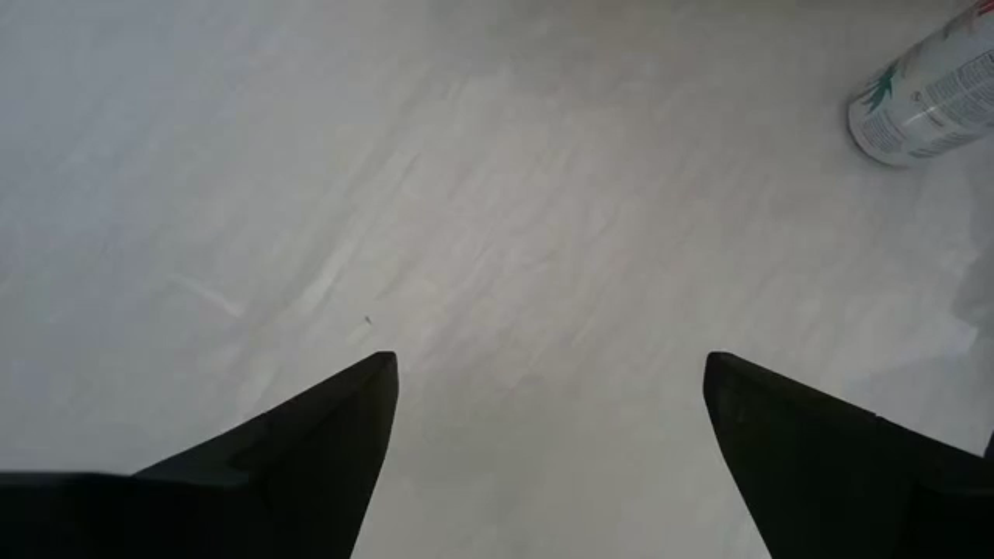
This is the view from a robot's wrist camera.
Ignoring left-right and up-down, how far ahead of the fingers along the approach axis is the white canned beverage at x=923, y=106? Around 15.6 cm forward.
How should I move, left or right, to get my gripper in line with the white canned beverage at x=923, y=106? The white canned beverage at x=923, y=106? right.
